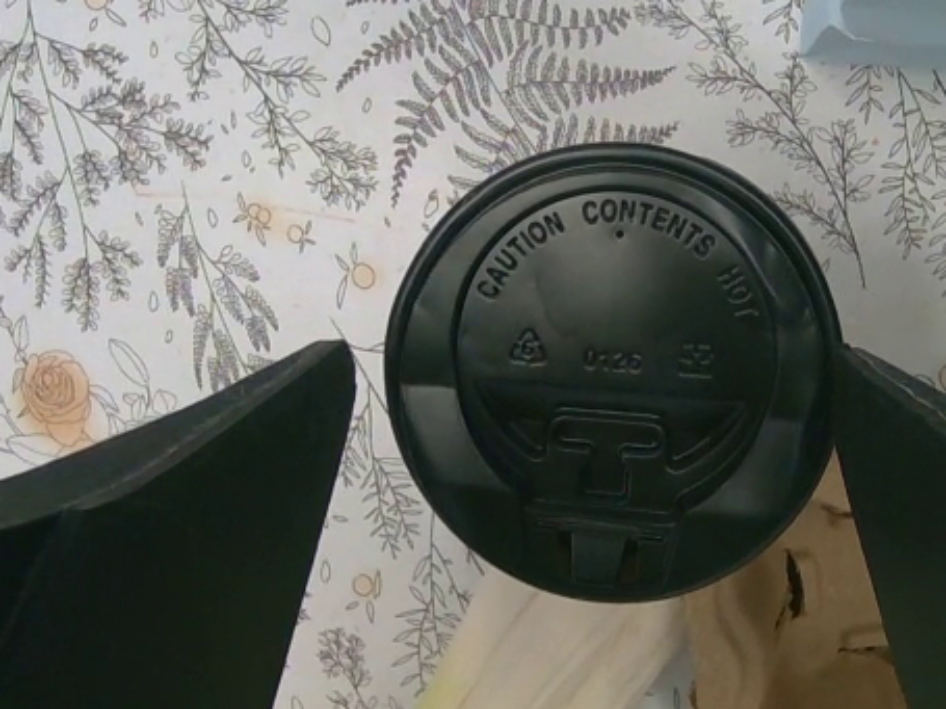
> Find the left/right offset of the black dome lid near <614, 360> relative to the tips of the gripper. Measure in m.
right by 0.004 m
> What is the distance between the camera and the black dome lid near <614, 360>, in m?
around 0.145 m
